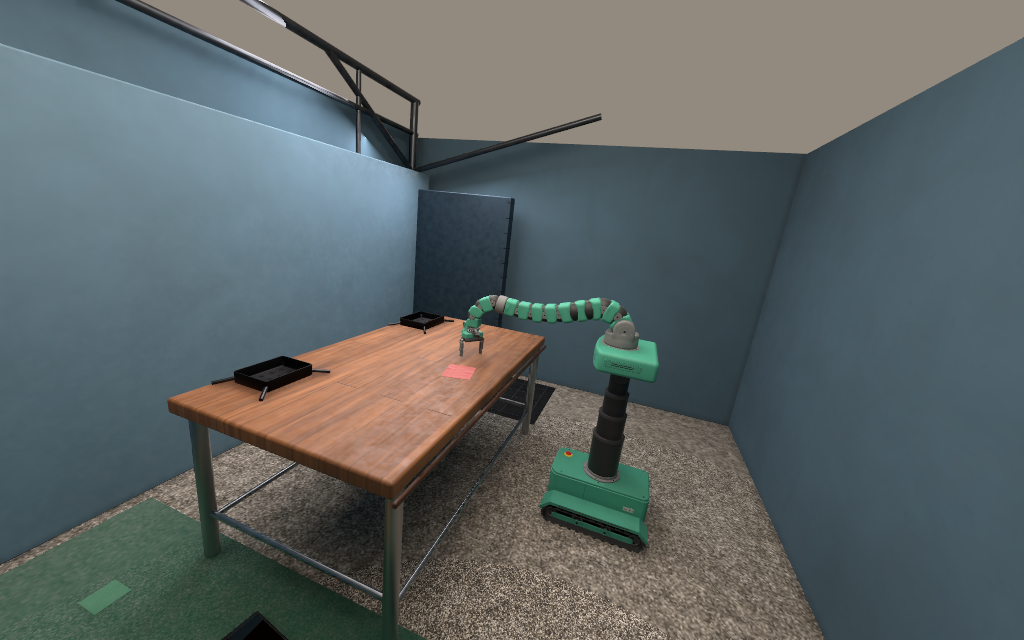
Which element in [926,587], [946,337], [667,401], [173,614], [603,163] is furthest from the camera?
[667,401]

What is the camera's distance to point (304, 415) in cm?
128.8

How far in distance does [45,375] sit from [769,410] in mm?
3646

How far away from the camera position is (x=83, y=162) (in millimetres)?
1400

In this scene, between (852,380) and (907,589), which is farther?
(852,380)

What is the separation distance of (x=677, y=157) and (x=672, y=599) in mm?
2884

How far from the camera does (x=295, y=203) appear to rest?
7.431ft

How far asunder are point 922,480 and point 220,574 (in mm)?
2529

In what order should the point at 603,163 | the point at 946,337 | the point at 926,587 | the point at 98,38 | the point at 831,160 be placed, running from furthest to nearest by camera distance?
1. the point at 603,163
2. the point at 831,160
3. the point at 98,38
4. the point at 946,337
5. the point at 926,587

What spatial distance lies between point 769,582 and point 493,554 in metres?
1.292

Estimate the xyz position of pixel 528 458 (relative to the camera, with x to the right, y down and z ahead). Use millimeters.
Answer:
(109, 914, 2411)

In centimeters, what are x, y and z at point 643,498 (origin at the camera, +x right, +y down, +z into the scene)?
(65.1, 88.3, 180.8)

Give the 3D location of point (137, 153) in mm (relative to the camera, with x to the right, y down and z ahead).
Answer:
(-1578, -701, 1540)

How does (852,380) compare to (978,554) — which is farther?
(852,380)

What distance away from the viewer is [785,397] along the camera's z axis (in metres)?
2.210

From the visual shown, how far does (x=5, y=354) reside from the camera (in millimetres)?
1309

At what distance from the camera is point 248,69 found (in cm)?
206.0

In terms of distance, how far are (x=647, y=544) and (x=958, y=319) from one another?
143.4 cm

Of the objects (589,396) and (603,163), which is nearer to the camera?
(603,163)

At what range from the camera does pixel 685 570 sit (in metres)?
1.713

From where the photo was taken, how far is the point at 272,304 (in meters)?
2.246

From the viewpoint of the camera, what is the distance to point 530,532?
182.7 cm

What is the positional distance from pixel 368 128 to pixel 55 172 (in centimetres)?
198.5
